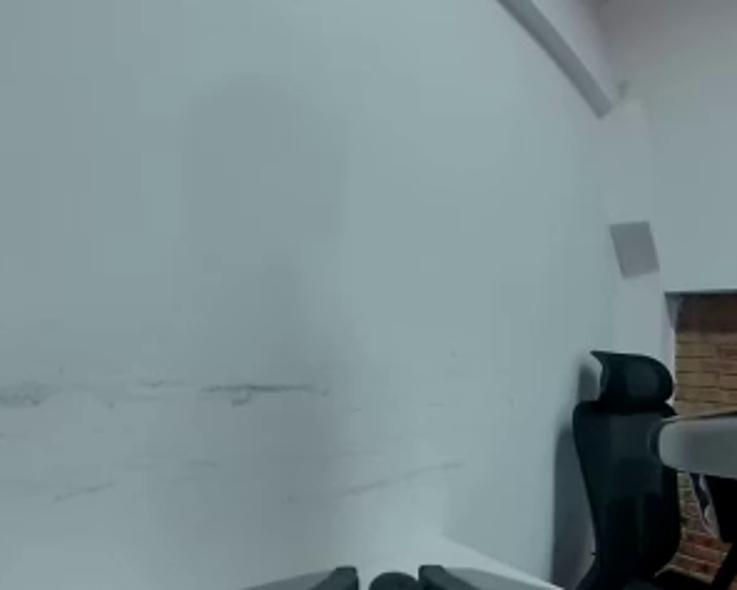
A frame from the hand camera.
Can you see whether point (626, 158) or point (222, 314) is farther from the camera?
Point (626, 158) is deeper.
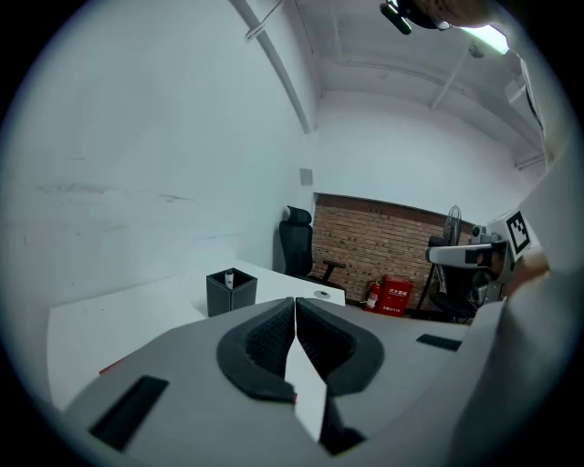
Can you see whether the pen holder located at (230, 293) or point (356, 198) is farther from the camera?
Point (356, 198) is deeper.
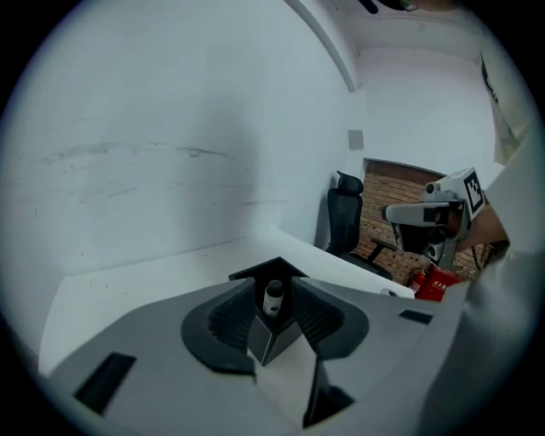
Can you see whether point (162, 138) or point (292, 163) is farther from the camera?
Point (292, 163) is deeper.
